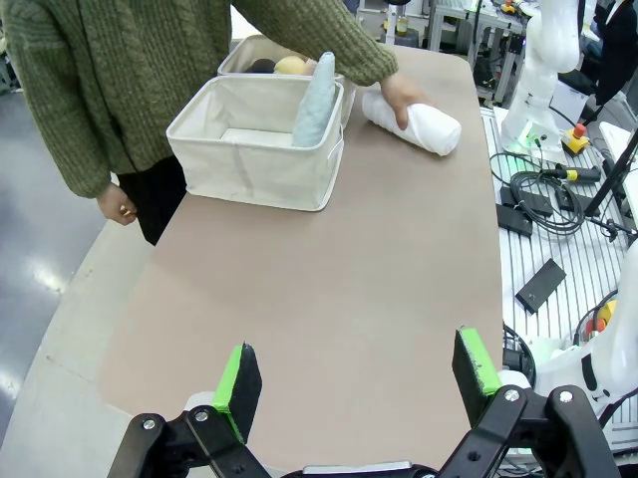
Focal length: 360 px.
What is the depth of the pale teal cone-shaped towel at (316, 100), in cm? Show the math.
Physical size ≈ 5.1 cm
Edges: (304, 97), (332, 105)
Size in the image = sqrt((332 - 304)^2 + (105 - 97)^2) = 29 px
Depth = focal length * physical size / size in the image = 360 * 5.1 / 29 = 63.3 cm
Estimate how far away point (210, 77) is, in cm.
71.1
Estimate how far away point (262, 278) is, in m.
0.561
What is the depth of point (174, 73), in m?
0.624
